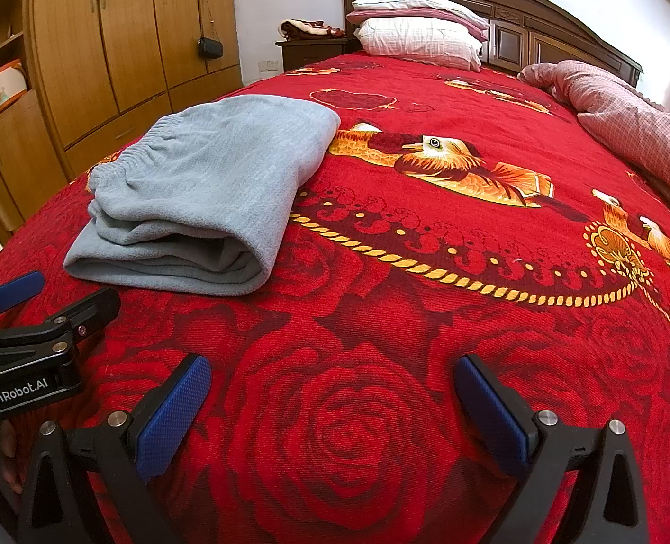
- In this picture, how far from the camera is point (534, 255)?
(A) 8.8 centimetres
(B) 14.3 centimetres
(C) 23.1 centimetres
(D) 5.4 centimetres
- B
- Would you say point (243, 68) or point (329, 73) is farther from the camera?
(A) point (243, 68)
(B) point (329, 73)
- A
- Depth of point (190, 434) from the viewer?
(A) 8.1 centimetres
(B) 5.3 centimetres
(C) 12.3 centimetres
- A
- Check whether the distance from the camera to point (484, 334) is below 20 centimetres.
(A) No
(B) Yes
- B
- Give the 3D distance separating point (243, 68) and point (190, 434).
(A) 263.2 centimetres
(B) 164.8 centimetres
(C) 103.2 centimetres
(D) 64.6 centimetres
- A
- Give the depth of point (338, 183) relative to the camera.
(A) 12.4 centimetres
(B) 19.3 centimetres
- B
